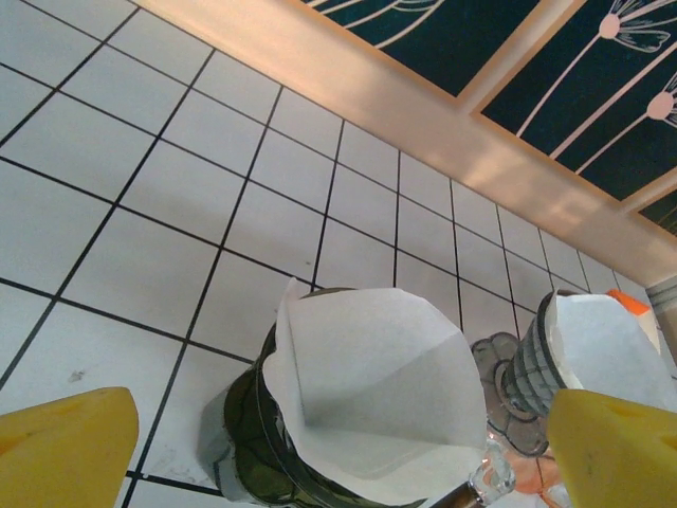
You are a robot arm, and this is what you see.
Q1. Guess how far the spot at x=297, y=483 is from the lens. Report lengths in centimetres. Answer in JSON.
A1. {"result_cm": 15.9}

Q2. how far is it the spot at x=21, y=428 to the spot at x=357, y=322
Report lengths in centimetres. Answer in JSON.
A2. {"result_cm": 14.6}

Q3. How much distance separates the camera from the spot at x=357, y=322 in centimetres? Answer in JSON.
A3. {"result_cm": 20.3}

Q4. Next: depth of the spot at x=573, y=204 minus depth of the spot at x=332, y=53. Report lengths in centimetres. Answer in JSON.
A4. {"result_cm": 15.5}

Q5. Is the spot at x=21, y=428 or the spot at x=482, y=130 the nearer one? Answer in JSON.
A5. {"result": "spot at x=21, y=428"}

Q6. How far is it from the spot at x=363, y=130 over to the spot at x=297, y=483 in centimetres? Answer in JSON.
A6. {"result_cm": 54.5}

